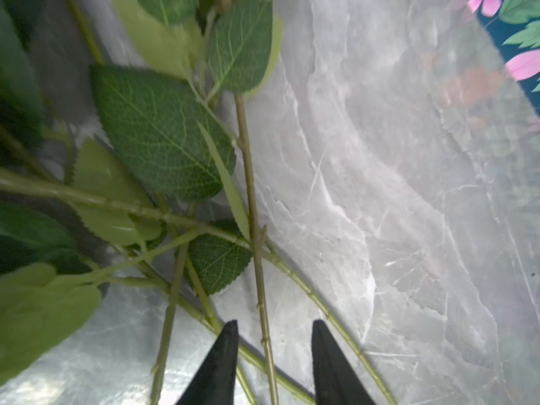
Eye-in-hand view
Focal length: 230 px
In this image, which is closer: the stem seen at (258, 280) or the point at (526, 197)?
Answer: stem seen at (258, 280)
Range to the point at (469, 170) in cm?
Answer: 22.9
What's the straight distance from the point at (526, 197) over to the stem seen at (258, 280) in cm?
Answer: 38.8
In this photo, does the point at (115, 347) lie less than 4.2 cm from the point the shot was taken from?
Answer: No
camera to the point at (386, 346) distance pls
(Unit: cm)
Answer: 16.7
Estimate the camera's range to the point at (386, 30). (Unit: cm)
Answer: 18.6
